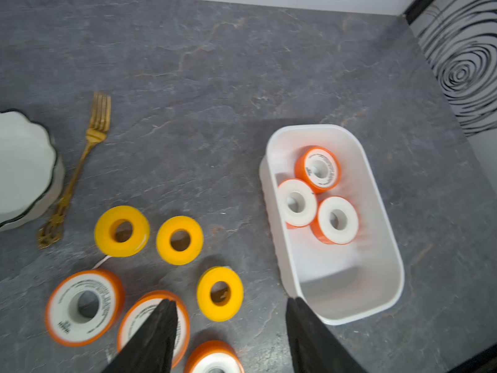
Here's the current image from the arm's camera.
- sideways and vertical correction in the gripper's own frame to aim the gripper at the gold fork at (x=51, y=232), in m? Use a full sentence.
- Aligning the claw with the gold fork at (x=51, y=232) in the tool frame takes 0.221 metres to the left and 0.073 metres down.
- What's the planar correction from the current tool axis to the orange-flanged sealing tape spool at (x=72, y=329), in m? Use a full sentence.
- Aligning the claw with the orange-flanged sealing tape spool at (x=72, y=329) in the gripper's own frame takes 0.168 metres to the left and 0.137 metres down.
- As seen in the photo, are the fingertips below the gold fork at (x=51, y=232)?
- Yes.
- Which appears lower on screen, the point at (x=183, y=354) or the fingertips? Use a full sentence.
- The point at (x=183, y=354) is lower in the picture.
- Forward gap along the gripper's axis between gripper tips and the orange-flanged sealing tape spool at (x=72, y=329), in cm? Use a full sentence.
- The remaining forward travel before the fingers are even with the orange-flanged sealing tape spool at (x=72, y=329) is 7.2 centimetres.
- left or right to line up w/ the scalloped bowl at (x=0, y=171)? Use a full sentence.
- The scalloped bowl at (x=0, y=171) is positioned to the gripper's left.
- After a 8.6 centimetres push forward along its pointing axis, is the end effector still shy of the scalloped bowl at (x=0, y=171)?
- yes
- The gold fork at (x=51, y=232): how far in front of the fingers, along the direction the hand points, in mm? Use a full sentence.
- To be level with the gold fork at (x=51, y=232), the gripper must still advance 145 millimetres.
